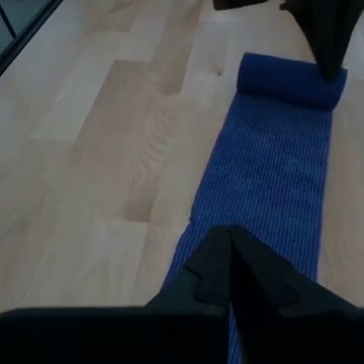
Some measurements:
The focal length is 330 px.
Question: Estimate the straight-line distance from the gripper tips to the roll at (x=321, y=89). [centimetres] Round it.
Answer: Approximately 25 cm.

